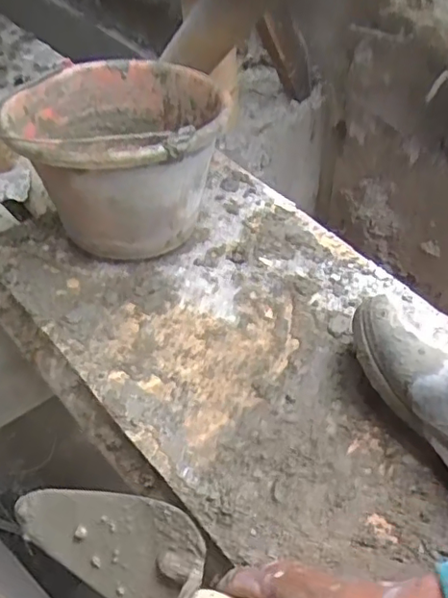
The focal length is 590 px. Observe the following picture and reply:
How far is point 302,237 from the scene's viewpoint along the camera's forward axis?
0.751 metres

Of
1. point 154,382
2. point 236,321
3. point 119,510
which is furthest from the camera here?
point 236,321

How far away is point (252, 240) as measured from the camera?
29.47 inches

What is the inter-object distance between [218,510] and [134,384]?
0.161 meters

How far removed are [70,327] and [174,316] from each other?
11.3 cm

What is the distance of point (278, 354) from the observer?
0.630m

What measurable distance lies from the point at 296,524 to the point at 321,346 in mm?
197

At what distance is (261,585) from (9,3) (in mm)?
1810

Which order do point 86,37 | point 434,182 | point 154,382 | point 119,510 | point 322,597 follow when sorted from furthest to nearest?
1. point 86,37
2. point 434,182
3. point 154,382
4. point 119,510
5. point 322,597

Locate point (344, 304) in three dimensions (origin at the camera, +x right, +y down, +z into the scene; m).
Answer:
(0.139, 0.006, 0.679)

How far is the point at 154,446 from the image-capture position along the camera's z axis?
0.557 m

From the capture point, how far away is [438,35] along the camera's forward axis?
2.929ft

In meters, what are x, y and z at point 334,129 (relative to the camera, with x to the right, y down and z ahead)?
(0.224, -0.344, 1.213)

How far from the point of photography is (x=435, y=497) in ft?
1.695

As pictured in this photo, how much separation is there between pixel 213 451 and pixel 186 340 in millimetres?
136

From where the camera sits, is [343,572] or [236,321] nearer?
[343,572]

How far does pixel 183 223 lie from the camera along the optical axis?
70.0 cm

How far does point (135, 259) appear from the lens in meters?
0.709

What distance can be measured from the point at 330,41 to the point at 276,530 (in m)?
0.870

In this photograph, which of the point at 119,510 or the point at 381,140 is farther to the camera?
the point at 381,140

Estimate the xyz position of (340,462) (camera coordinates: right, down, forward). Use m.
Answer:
(0.109, 0.154, 0.547)

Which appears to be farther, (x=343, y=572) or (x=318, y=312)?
(x=318, y=312)

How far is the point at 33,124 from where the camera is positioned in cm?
68.5
